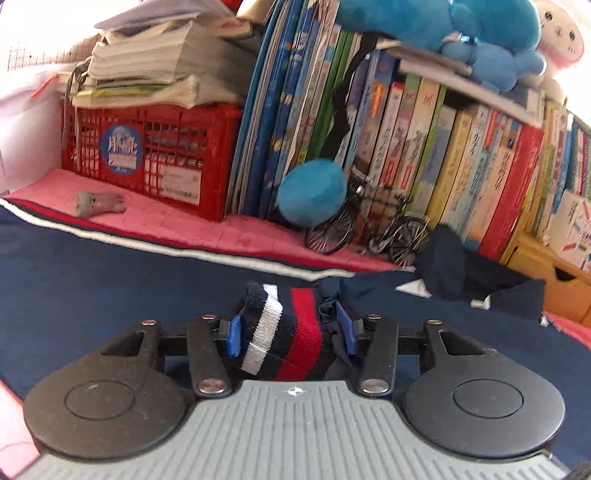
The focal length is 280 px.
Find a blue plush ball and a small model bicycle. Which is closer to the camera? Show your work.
Blue plush ball: pixel (313, 190), depth: about 26.1 cm
Small model bicycle: pixel (405, 237), depth: about 30.3 cm
Comparison: 26.1 < 30.3
Closer: blue plush ball
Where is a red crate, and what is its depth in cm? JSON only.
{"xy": [171, 154], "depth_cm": 30.3}
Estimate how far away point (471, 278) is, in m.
0.27
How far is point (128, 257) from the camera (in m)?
0.21
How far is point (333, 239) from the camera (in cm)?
29.3
